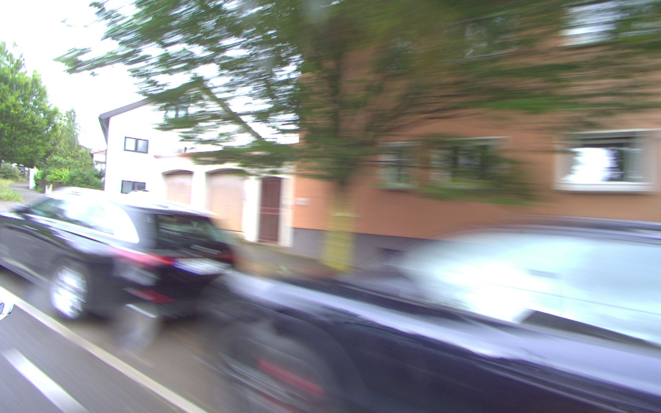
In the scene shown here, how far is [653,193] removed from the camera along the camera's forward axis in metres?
6.31

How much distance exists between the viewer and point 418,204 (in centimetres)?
840

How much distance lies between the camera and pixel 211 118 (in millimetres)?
6788

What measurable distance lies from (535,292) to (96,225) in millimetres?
4749

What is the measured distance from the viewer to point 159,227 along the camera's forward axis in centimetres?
578

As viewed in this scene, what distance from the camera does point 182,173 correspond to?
13973 mm

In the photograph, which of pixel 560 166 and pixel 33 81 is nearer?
pixel 560 166

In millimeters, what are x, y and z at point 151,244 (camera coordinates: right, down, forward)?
(-1912, 294, 3605)

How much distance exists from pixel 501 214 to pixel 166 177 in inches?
511

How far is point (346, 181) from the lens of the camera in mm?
5339

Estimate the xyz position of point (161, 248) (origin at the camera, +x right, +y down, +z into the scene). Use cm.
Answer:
(-182, 34, 363)

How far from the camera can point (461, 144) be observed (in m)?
4.76

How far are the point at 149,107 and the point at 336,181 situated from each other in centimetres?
365

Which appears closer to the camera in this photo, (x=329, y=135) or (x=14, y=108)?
(x=329, y=135)

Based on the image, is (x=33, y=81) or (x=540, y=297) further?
(x=33, y=81)

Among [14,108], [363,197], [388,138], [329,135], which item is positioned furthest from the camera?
[14,108]

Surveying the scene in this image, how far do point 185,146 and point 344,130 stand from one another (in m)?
3.02

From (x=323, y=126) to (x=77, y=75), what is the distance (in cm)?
357

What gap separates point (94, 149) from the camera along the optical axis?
4570 cm

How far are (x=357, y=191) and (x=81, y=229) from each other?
6346 mm

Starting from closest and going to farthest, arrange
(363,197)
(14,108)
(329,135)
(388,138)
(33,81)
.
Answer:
1. (388,138)
2. (329,135)
3. (363,197)
4. (14,108)
5. (33,81)

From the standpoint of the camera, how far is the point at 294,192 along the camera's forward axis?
33.5 feet

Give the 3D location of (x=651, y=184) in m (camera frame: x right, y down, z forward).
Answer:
(5.97, -0.56, 6.35)
